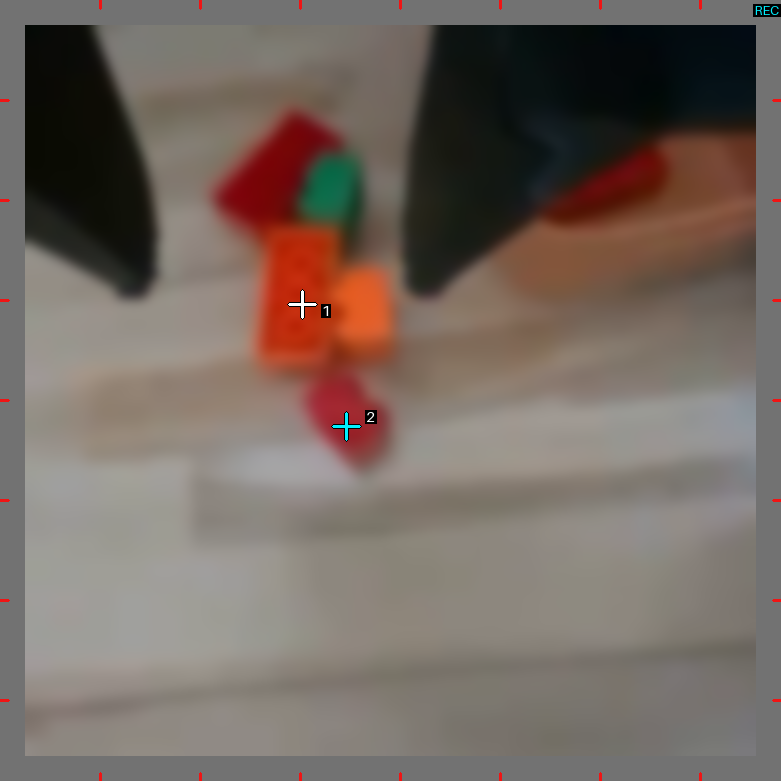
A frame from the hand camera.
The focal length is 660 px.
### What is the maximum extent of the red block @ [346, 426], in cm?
4.4 cm.

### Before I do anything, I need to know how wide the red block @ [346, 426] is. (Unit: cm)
2.8 cm.

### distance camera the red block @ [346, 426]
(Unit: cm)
27.6 cm.

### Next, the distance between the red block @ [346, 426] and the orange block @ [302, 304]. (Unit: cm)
5.8 cm.

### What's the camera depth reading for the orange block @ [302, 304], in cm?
28.9 cm.

